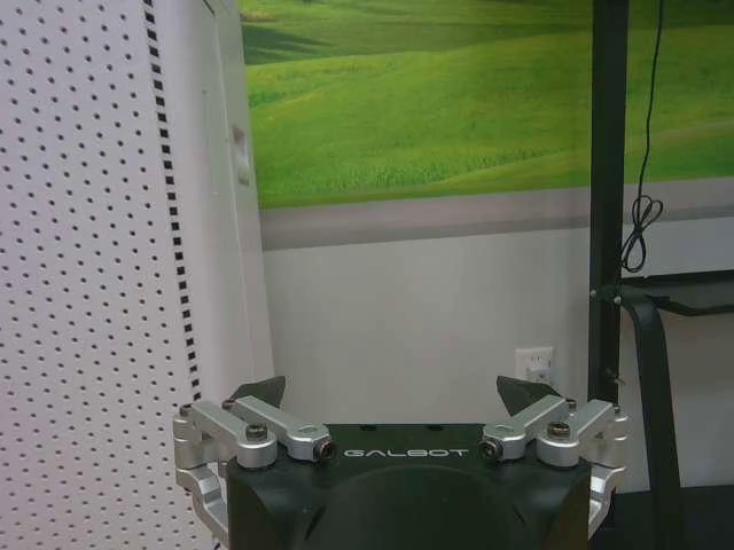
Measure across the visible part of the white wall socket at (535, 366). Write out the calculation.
Physical span ≈ 7.9 cm
Opposite edges: (515, 366), (552, 366)
Span in pixels = 552 - 515 = 37 px
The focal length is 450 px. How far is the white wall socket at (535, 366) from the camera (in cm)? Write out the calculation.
Depth = focal length × physical span / span in pixels = 450 × 7.9 / 37 = 96.1 cm
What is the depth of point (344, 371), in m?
1.001
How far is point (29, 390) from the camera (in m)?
0.433
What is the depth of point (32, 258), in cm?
41.4
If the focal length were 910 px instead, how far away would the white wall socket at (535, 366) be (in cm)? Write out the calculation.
Depth = focal length × physical span / span in pixels = 910 × 7.9 / 37 = 194.3 cm
